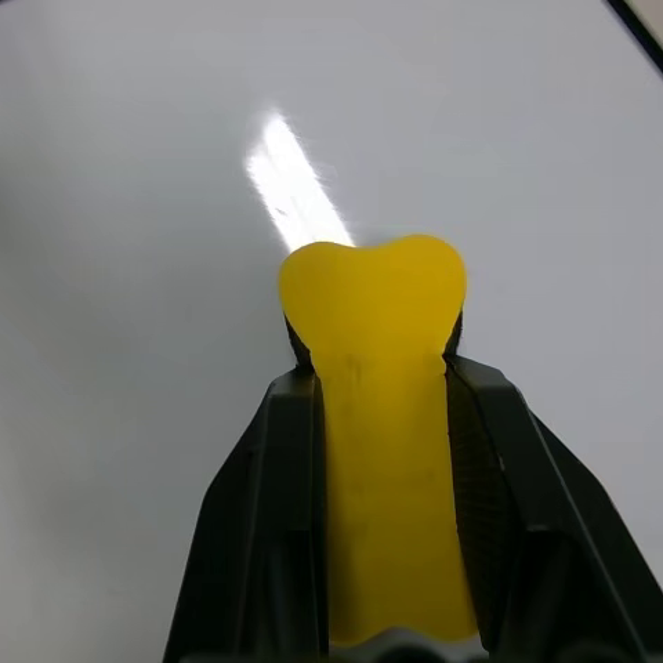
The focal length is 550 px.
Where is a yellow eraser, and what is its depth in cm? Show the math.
Position in the image: (376, 416)
Edge pixels: (371, 247), (385, 630)
Size in the image = sqrt((385 - 371)**2 + (630 - 247)**2) = 383 px
Real size ~ 6.1 cm
Distance = focal length * real size / size in the image = 550 * 6.1 / 383 = 8.8 cm
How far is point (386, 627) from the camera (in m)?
0.078
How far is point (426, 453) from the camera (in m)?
0.085
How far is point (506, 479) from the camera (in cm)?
6.5
